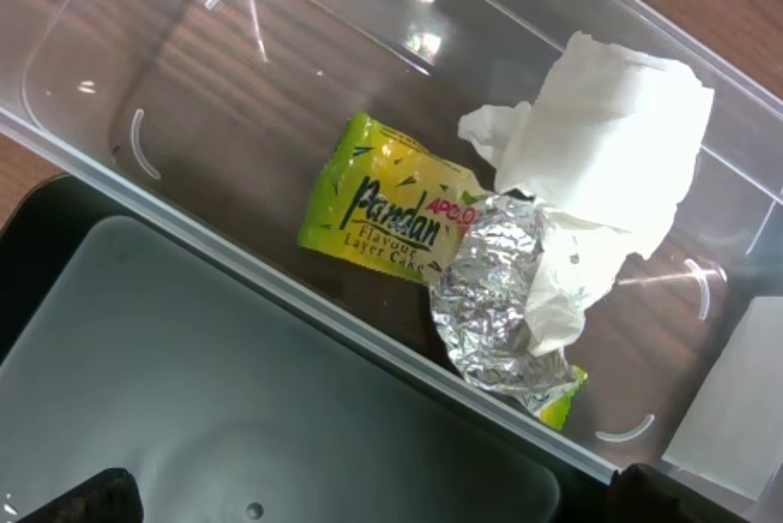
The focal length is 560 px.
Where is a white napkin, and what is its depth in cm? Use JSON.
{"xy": [603, 144], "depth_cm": 19.7}
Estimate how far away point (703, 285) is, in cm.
27.5
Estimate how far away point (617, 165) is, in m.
0.207
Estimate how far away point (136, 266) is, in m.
0.236
